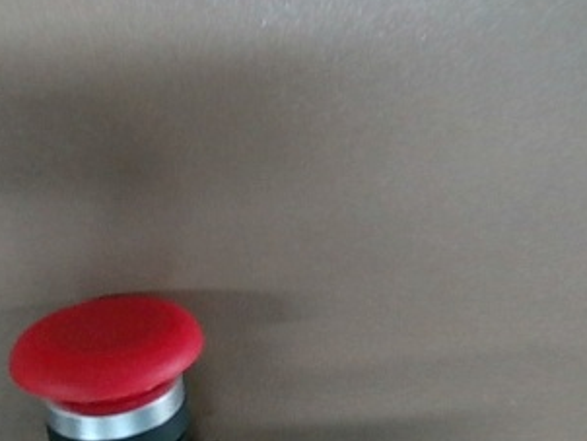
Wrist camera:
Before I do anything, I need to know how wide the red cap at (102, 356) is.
3.9 cm
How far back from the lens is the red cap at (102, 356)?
14.8 cm
